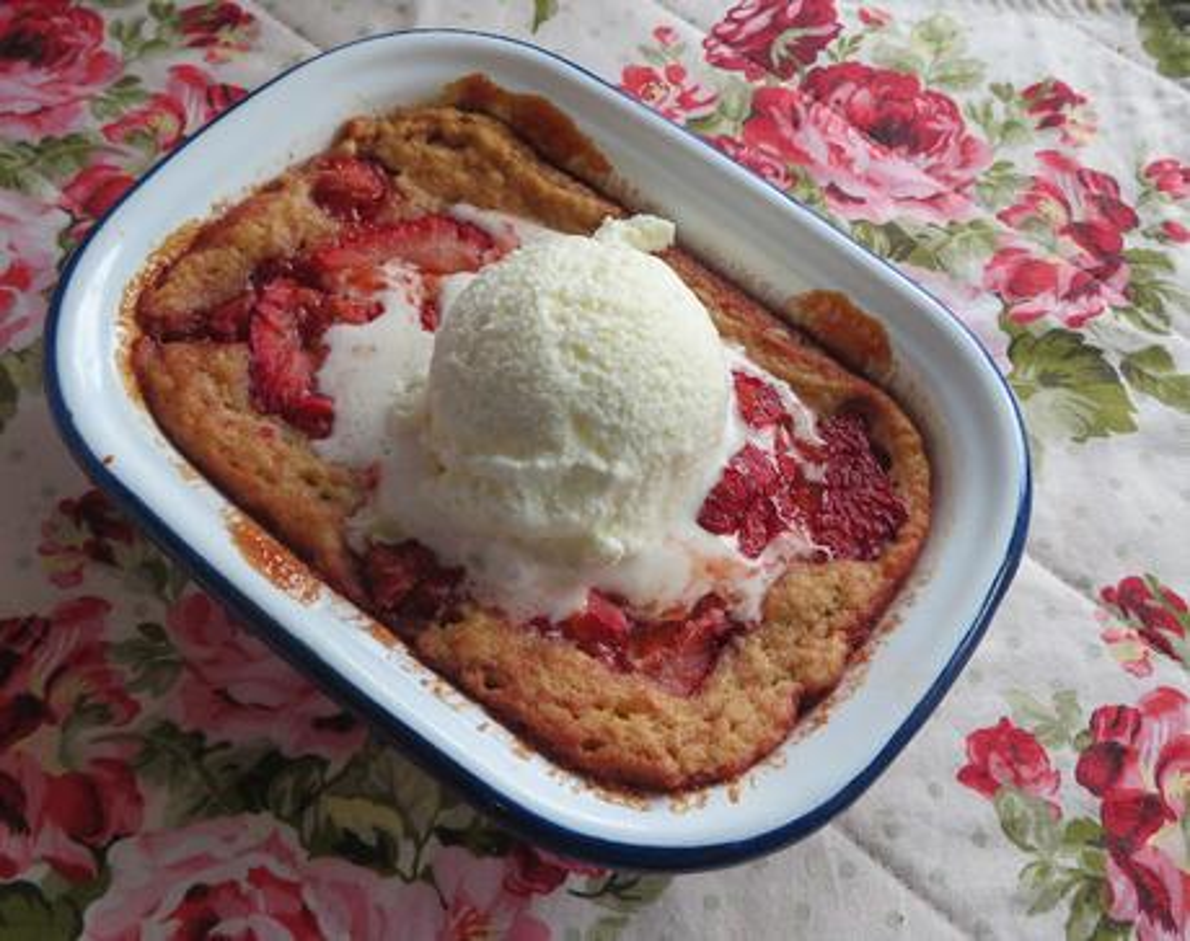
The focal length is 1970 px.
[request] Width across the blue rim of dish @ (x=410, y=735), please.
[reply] approximately 14.3 centimetres
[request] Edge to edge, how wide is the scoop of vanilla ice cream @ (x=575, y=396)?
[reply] approximately 5.7 centimetres
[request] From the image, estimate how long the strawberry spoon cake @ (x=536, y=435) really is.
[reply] approximately 13.2 centimetres
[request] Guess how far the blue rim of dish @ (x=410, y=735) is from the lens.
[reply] approximately 30.2 centimetres
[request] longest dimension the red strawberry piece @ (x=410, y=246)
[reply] approximately 3.3 centimetres
